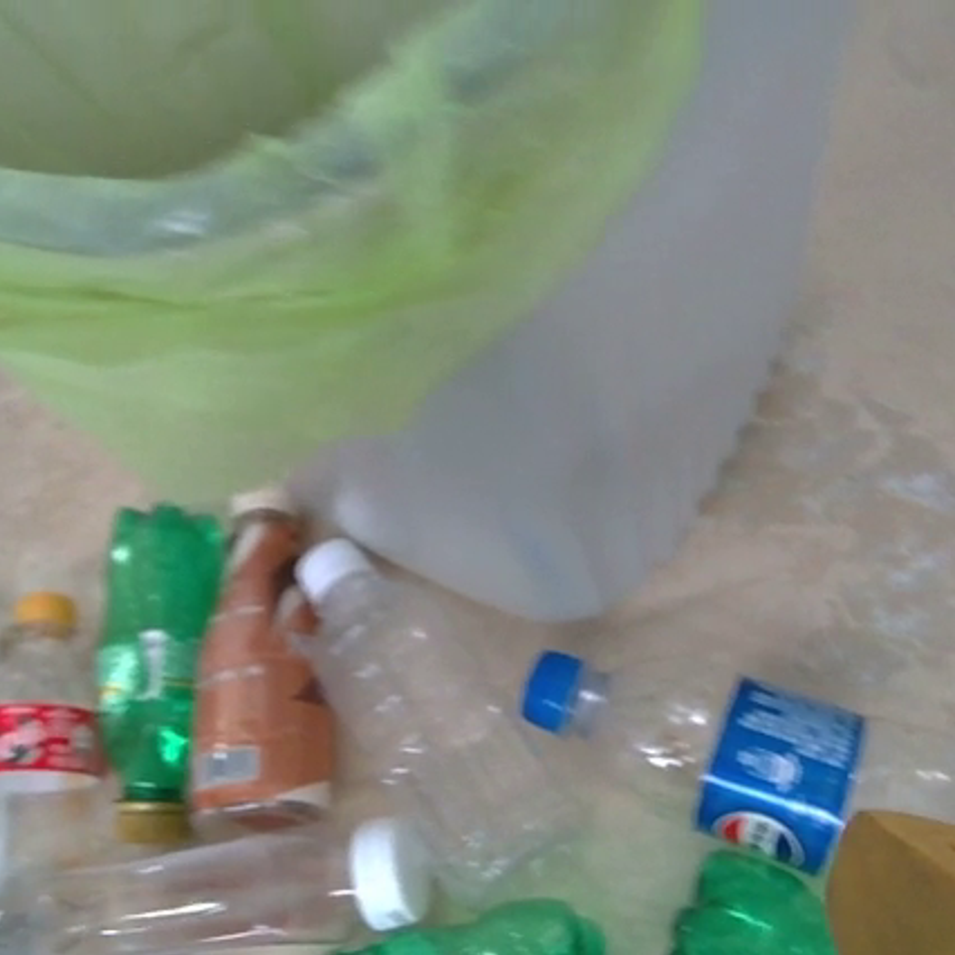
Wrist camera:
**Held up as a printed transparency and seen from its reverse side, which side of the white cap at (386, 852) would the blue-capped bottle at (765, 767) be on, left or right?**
Left

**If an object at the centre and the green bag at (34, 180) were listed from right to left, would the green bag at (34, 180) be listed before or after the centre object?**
After

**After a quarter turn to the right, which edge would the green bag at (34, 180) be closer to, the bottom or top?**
Top

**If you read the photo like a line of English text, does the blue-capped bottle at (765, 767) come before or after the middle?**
After

